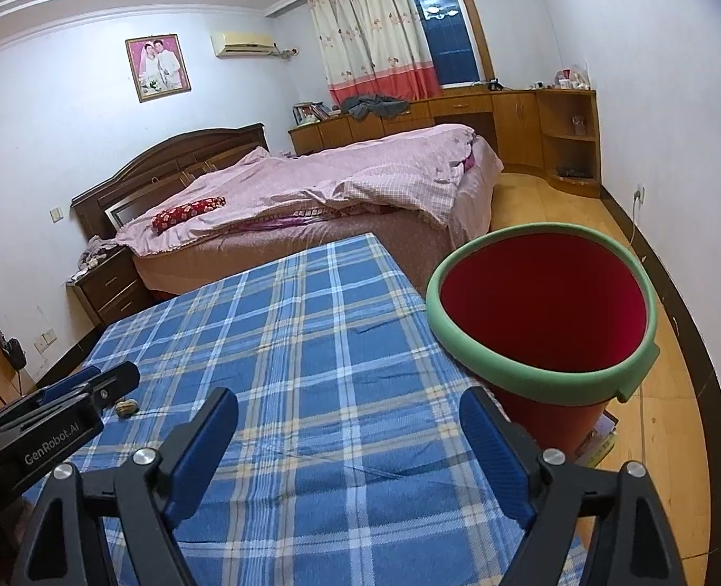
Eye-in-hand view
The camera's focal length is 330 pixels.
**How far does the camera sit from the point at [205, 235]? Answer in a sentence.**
Looking through the camera, the point at [205, 235] is about 130.9 centimetres away.

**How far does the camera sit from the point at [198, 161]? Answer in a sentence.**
Looking through the camera, the point at [198, 161] is about 238.1 centimetres away.

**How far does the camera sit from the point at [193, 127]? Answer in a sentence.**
Looking through the camera, the point at [193, 127] is about 234.1 centimetres away.

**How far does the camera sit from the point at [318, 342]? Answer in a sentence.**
Looking through the camera, the point at [318, 342] is about 32.6 centimetres away.

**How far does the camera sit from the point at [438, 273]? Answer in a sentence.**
Looking through the camera, the point at [438, 273] is about 33.2 centimetres away.

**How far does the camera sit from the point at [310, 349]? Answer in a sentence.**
Looking through the camera, the point at [310, 349] is about 31.7 centimetres away.

